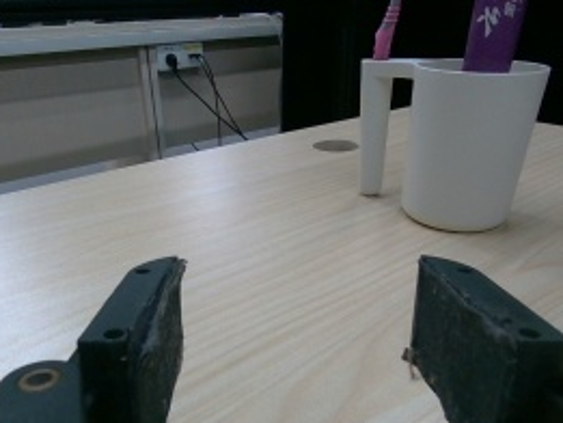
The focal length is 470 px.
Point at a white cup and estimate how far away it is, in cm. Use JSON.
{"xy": [475, 108], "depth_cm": 26.0}
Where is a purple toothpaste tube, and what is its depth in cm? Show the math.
Pixel: (490, 18)
Opposite edges: (471, 29), (516, 38)
Size in the image = sqrt((516 - 471)**2 + (38 - 29)**2) = 46 px
Physical size ~ 2.5 cm
Distance = focal length * physical size / size in the image = 470 * 2.5 / 46 = 25.5 cm
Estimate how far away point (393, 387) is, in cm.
18.5
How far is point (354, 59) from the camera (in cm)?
130.6
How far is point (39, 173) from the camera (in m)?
1.433
